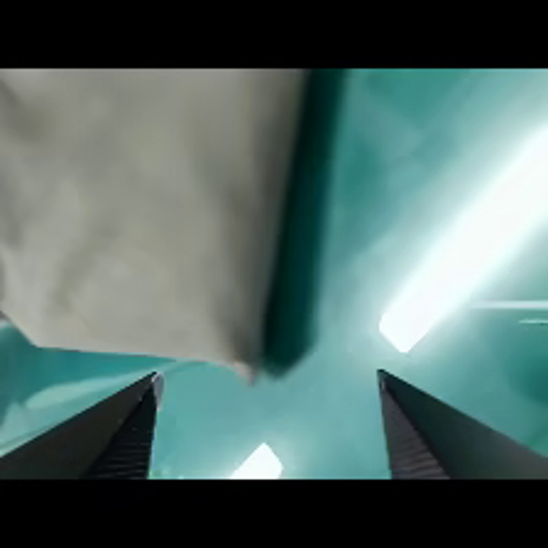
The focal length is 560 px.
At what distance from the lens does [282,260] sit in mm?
261

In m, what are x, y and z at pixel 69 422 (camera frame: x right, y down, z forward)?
(-0.039, 0.027, 0.129)

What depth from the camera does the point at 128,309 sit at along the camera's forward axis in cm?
29.2

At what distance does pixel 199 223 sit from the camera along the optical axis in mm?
248

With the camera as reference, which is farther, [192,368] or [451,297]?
[192,368]

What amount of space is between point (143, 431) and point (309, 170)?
5.65 inches

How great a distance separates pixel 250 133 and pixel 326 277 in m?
0.069

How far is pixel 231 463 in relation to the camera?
30.4 centimetres

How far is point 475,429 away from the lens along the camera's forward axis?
130 millimetres

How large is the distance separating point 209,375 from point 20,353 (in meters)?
0.213

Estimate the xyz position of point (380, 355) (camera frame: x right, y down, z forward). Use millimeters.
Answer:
(59, 21, 233)

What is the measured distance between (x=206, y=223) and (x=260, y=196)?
28mm

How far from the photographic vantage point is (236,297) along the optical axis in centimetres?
24.6

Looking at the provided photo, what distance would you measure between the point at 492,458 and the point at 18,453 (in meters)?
0.096

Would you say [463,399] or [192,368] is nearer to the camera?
[463,399]

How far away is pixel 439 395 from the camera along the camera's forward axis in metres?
0.217

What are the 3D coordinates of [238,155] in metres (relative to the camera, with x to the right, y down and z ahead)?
(0.000, -0.061, 0.230)

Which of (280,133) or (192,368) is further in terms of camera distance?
(192,368)

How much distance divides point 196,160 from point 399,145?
8.4cm

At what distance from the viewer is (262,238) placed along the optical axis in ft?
0.785

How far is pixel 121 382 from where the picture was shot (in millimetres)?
364
